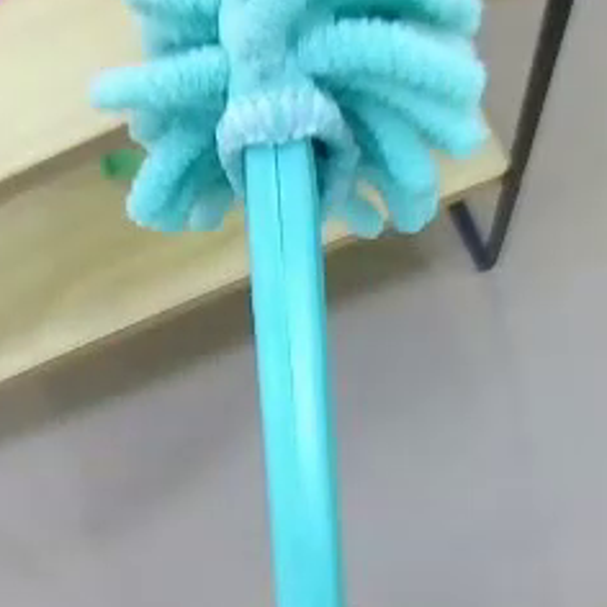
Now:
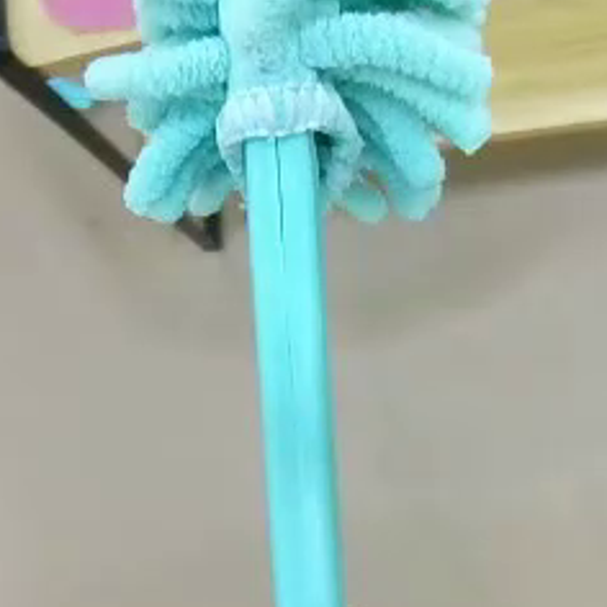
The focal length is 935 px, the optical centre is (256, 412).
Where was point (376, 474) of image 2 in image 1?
out of view
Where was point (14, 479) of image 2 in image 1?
out of view
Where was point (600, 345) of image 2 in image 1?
hidden
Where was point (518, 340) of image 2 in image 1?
[241, 517]
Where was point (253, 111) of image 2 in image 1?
moved
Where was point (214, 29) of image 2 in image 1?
moved
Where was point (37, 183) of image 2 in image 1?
out of view
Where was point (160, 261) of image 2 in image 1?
out of view
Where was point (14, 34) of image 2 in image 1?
out of view
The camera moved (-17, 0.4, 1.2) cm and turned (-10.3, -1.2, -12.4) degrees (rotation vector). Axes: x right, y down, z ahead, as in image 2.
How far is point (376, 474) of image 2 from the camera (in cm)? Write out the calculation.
Same point in image 1: out of view, so can't triangulate
Depth by eye: about 60.5 cm
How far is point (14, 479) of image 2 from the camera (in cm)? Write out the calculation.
Same point in image 1: out of view, so can't triangulate
Depth by eye: about 64.2 cm
